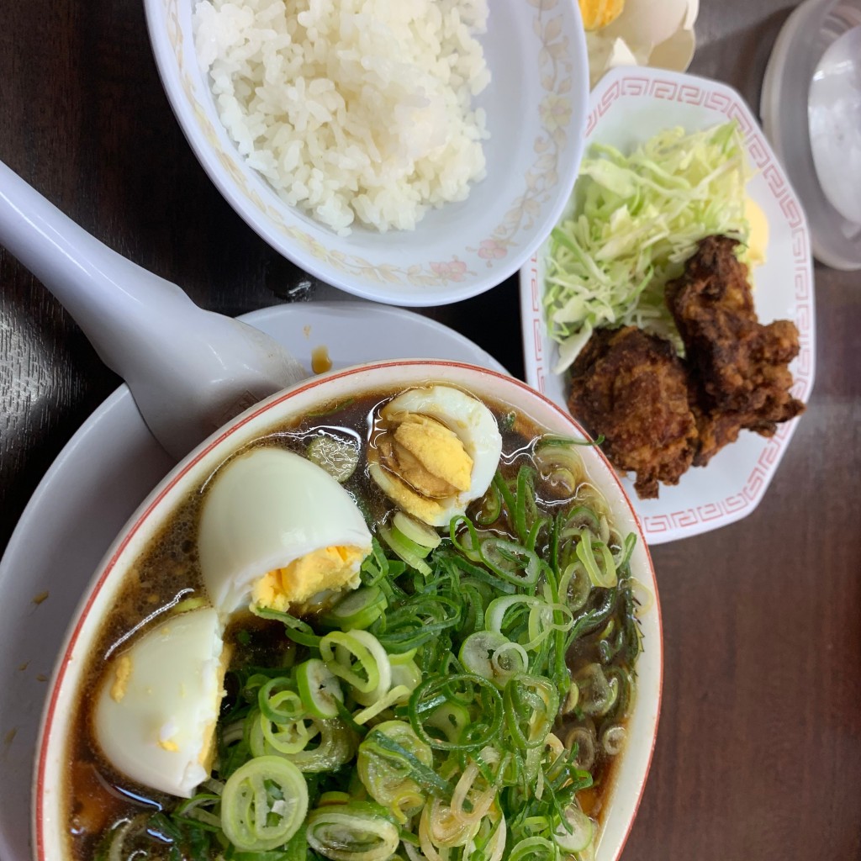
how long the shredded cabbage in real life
Roughly 0.117m.
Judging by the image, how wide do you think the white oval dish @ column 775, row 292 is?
Approximately 0.125m.
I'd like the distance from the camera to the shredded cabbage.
About 0.435m.
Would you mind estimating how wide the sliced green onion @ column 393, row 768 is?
The sliced green onion @ column 393, row 768: about 0.022m.
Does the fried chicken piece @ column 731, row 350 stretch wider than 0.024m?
Yes
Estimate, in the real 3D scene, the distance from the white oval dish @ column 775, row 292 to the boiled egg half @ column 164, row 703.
Around 0.328m.
